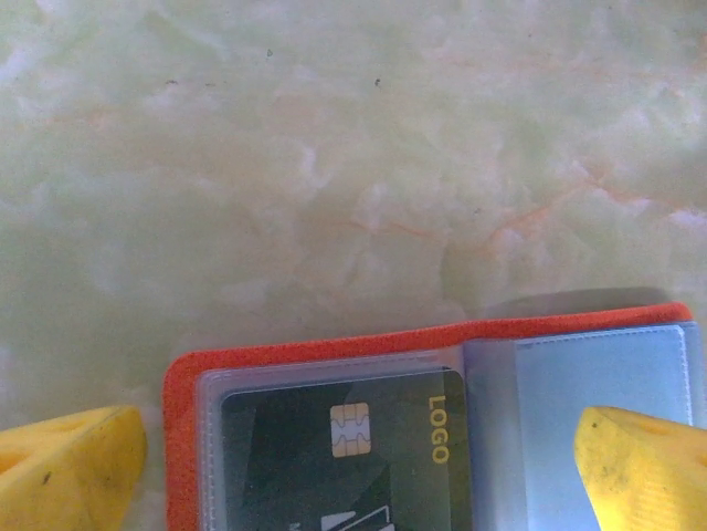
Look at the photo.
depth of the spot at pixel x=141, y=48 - 10 cm.
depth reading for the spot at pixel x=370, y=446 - 10 cm.
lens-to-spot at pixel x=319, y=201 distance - 11 cm.
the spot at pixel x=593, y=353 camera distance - 11 cm.
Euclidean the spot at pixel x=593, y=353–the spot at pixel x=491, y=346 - 3 cm.
